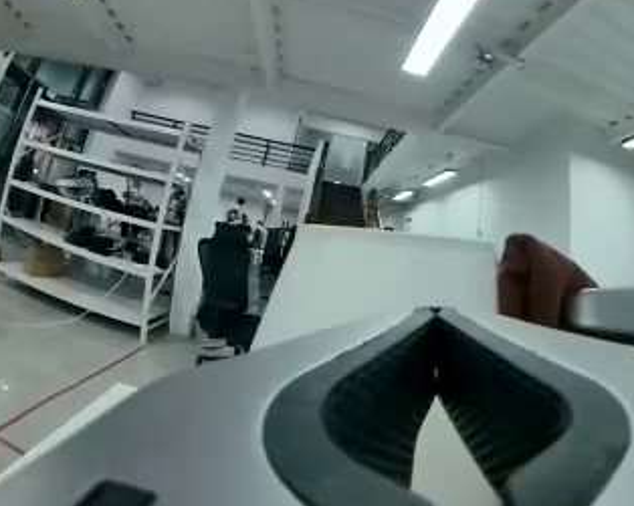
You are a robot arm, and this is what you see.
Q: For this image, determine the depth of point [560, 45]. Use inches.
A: 57.4 in.
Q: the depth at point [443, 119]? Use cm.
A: 304.6 cm.
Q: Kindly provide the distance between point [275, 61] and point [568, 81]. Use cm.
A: 301.3 cm.
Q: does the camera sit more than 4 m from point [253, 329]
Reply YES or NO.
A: NO.
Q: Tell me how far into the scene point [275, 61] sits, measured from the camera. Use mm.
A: 2859 mm.
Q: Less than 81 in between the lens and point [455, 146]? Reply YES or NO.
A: NO.
